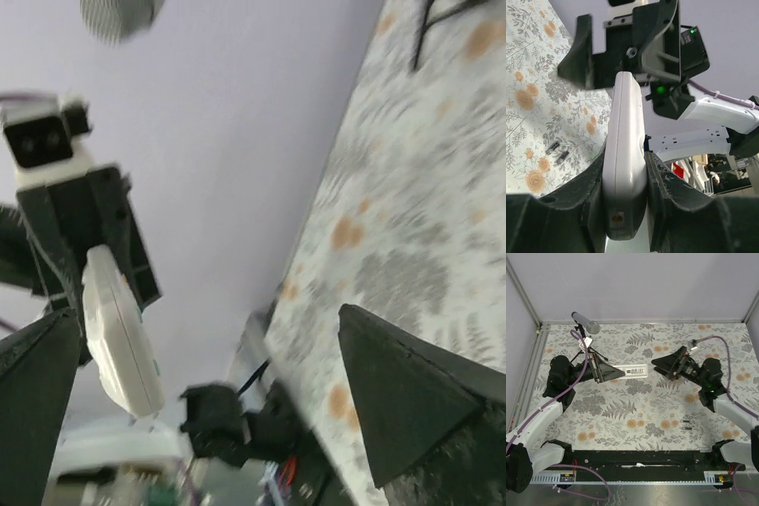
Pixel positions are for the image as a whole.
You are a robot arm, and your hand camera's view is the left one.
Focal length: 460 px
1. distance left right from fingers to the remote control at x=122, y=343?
left by 32 mm
